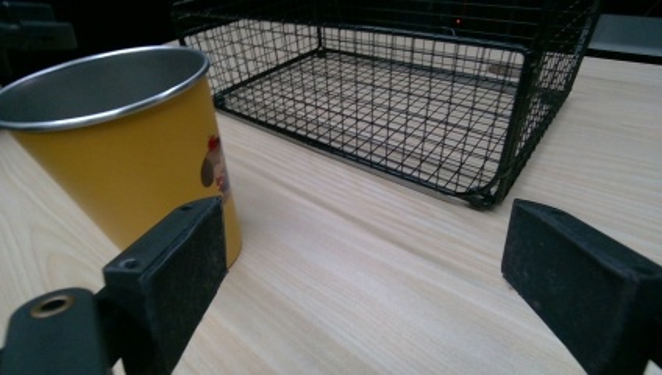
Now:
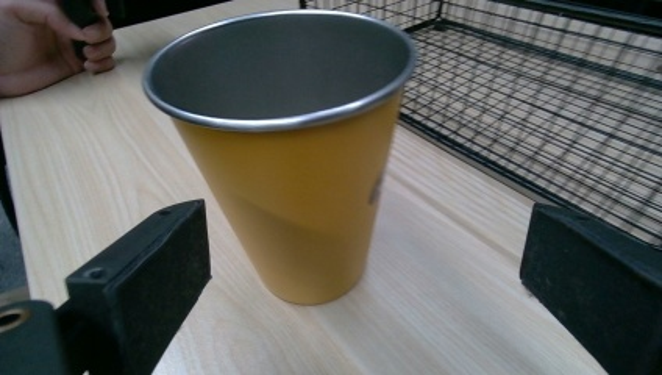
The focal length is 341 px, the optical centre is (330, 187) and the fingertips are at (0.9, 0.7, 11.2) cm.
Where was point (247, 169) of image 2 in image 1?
[82, 162]
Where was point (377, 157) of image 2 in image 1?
[199, 139]
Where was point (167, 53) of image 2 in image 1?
[12, 91]
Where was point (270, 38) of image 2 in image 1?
[103, 72]
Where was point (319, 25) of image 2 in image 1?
[140, 58]
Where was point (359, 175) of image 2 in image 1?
[183, 157]
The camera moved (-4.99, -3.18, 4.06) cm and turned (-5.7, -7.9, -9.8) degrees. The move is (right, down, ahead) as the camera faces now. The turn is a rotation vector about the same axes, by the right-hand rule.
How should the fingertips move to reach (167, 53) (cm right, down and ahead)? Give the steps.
In image 1: (12, 91)
Lens distortion: small
Corrected for the turn = (12, 91) rotated by (5.7, 7.9, 9.8) degrees = (102, 20)
Disparity in x = 102 - 167 = -65 px
Pixels from centre = 102 - 330 = -228 px
Depth = (focal length × move right - pixels from centre × move ahead) / disparity = (341 × (-4.99) - (-228) × 4.06) / (-65) = (-1701.59 - (-925.68)) / (-65) = -775.91 / (-65) = 11.9 cm
Right of the camera = (x - centre x) × depth / focal length = (167 - 330) × 11.9 / 341 = -5.7 cm
Down from the camera = (y - centre y) × depth / focal length = (53 - 187) × 11.9 / 341 = -4.7 cm
Offset = (right, down, depth) - fingertips = (-5.7, -4.7, 11.9) - (0.9, 0.7, 11.2) = (-6.6, -5.4, 0.7) cm
Between the fingers? no
